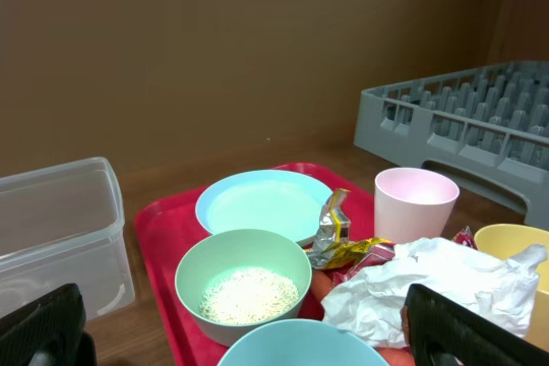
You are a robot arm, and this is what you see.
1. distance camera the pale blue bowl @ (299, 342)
around 23.9 centimeters
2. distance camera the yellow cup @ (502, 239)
around 26.3 centimeters
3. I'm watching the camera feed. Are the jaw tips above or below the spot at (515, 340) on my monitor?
above
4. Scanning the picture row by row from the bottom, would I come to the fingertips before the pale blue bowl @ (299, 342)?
no
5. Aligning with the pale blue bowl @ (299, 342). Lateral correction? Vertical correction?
3.9 centimeters to the right, then 13.6 centimeters down
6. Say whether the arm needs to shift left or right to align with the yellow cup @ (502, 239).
right
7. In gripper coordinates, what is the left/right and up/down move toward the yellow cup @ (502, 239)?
20.6 centimeters to the right, then 8.3 centimeters down
